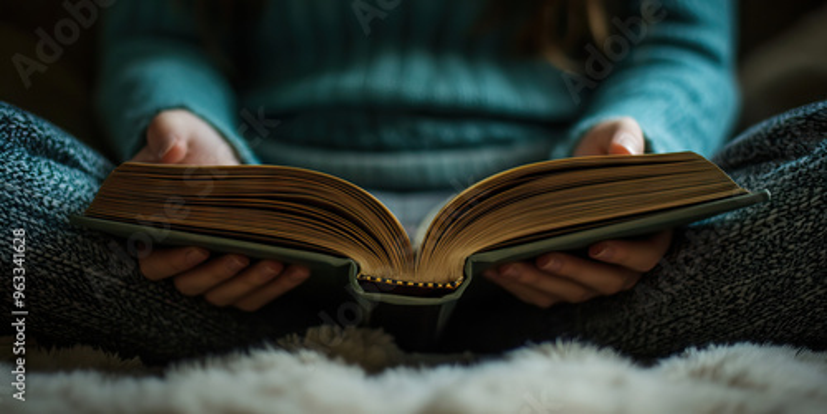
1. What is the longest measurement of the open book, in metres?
0.320
